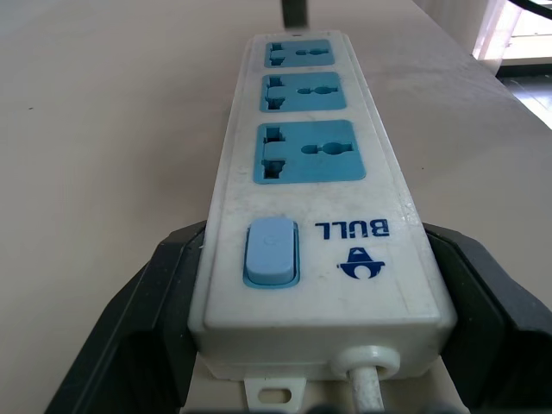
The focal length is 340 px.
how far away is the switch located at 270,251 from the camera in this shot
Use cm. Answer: 7.6 centimeters.
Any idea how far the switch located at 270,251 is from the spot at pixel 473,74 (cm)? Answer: 21.3 centimeters.
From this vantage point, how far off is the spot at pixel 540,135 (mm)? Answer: 168 millimeters.
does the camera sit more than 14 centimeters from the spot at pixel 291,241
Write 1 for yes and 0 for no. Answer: 0
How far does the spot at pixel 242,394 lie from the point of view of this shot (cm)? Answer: 9.0 centimeters.
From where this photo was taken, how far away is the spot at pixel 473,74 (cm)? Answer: 21.7 centimeters.
